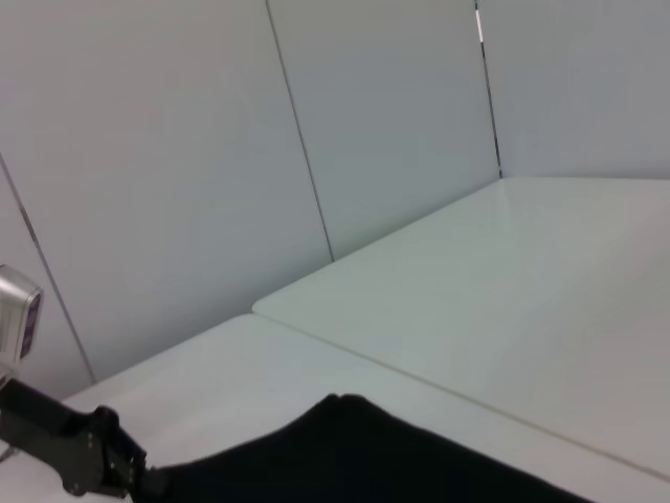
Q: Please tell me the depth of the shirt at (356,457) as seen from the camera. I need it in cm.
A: That's 50.8 cm.
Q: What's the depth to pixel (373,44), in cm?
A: It's 100.3 cm away.
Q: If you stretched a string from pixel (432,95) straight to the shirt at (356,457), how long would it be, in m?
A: Roughly 0.737 m.
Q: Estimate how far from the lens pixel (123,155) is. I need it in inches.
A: 32.8 in.
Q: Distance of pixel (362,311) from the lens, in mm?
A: Looks like 797 mm.
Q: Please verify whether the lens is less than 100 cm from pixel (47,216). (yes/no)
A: Yes
